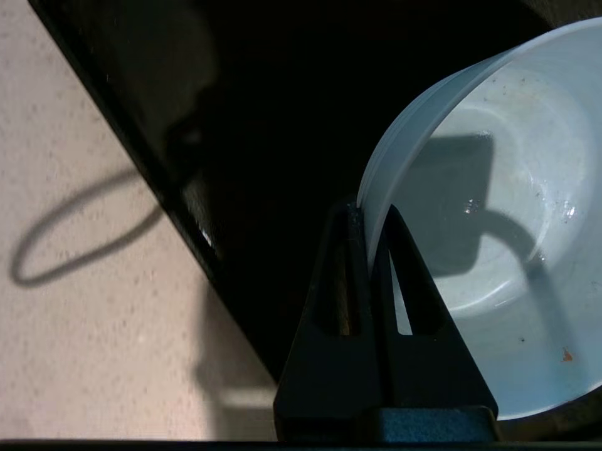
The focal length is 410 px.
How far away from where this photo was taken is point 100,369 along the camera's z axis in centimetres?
26.1

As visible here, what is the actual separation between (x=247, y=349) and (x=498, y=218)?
16.3 cm

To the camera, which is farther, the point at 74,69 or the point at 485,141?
the point at 74,69

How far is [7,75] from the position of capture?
0.672ft

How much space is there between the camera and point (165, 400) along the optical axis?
267 mm

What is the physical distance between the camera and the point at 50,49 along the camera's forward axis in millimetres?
200

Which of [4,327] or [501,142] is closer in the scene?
[501,142]

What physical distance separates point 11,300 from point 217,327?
12.0 centimetres

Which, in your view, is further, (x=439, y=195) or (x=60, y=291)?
(x=60, y=291)

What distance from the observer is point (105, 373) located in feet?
0.857

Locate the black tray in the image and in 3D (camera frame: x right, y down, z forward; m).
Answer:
(278, 94), at (-0.010, -0.062, 0.194)

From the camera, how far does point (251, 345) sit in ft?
0.817

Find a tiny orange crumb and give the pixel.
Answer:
[565, 356]

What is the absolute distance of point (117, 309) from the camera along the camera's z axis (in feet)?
0.805

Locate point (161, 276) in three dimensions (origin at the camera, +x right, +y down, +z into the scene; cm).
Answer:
(-7.9, 2.9, 23.7)

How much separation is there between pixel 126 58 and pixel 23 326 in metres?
0.172

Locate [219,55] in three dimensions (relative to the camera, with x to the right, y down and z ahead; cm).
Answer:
(-3.7, -7.8, 19.0)

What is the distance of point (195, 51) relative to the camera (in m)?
0.190

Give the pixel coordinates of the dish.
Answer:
(554, 219)
